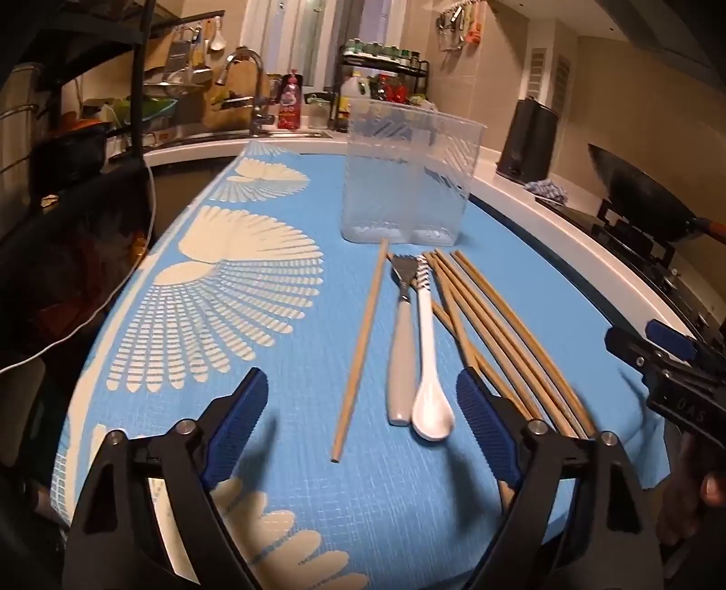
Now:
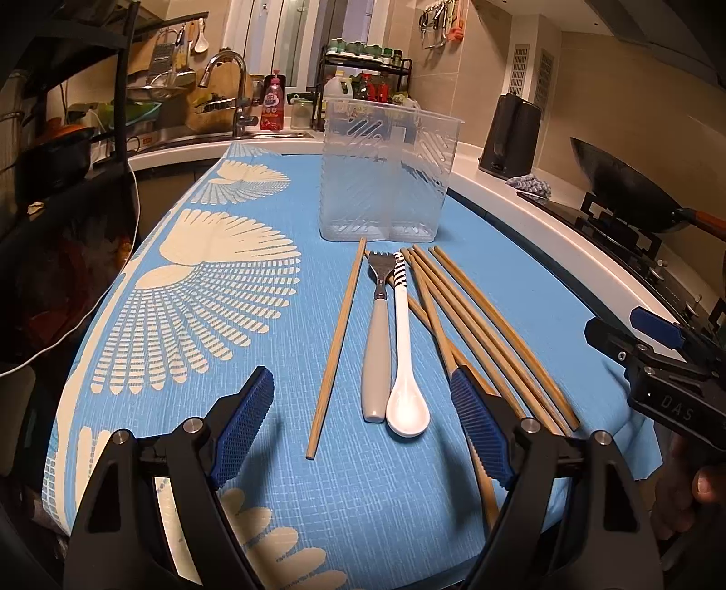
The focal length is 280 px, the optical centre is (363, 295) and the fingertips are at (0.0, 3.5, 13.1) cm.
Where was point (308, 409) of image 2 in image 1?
[333, 412]
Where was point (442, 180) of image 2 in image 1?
[464, 185]
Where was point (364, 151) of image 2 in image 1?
[388, 154]
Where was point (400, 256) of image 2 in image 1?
[423, 259]
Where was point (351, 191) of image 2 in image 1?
[374, 193]
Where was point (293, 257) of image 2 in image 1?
[316, 257]
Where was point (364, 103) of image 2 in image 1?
[382, 104]
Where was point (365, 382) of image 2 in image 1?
[390, 386]
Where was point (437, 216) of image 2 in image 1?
[459, 220]
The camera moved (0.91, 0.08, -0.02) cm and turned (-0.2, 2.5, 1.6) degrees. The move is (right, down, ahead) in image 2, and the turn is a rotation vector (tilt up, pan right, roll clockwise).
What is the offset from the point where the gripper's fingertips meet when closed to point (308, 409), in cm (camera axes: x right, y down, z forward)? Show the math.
Match in image 1: (333, 412)
Lens distortion: too large to triangulate
Estimated depth ≈ 14.0 cm
Right of the camera ≈ -3.0 cm
Down from the camera ≈ 6.1 cm
From the fingertips = (right, down, depth) - fingertips = (-3.0, 6.1, 14.0) - (0.0, 3.5, 13.1) = (-3.0, 2.6, 0.9) cm
If I closed now, would that point be between the fingertips? no
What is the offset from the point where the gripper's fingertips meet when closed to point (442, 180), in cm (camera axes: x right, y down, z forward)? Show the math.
Match in image 1: (464, 185)
Lens distortion: too large to triangulate
Estimated depth ≈ 29.0 cm
Right of the camera ≈ 8.9 cm
Down from the camera ≈ -13.0 cm
From the fingertips = (right, down, depth) - fingertips = (8.9, -13.0, 29.0) - (0.0, 3.5, 13.1) = (8.9, -16.5, 15.9) cm
If I closed now, would that point be between the fingertips? no
